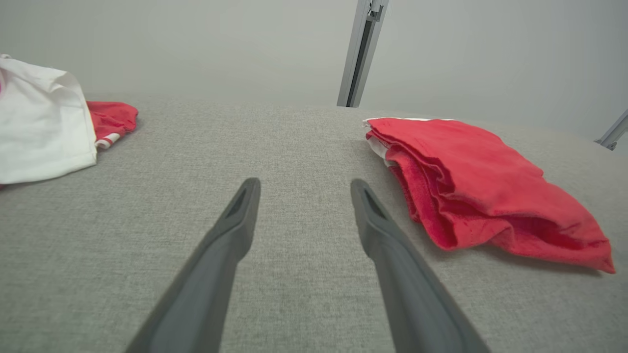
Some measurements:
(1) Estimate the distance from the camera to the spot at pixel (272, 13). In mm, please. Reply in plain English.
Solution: Its depth is about 544 mm.
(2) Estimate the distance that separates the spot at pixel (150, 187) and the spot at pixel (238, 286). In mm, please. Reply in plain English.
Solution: Around 115 mm.
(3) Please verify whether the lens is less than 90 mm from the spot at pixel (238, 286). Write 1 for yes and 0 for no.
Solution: 0
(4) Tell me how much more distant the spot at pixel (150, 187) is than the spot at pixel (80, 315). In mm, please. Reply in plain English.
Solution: The spot at pixel (150, 187) is 73 mm farther back.
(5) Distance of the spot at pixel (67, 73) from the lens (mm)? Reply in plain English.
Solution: That's 218 mm.
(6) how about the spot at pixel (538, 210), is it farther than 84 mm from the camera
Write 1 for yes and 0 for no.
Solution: 1
